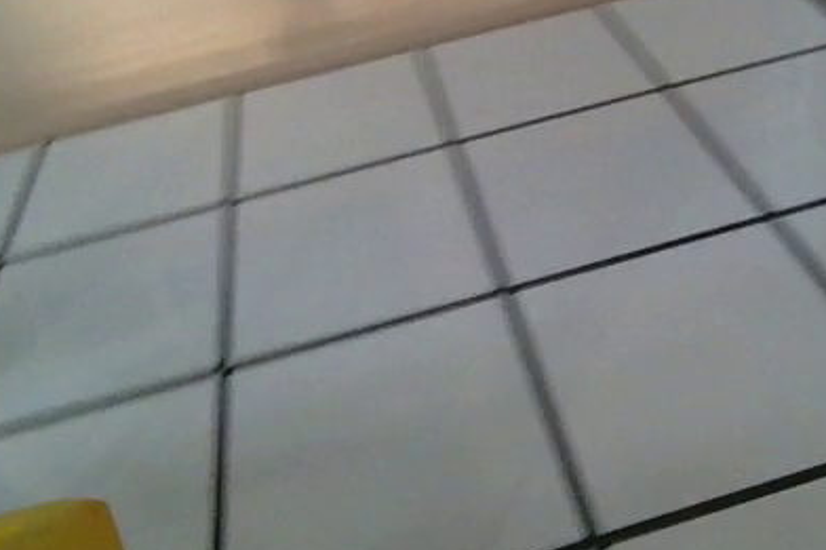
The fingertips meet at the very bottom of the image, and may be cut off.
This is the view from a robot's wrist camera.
**Question:** Depth of the dark thin strip at (x=647, y=64) from the viewer? Give it in inches. Just the number.
**Answer:** 15.6

**Question:** I need to center on the dark thin strip at (x=647, y=64). Shift left or right?
**Answer:** right

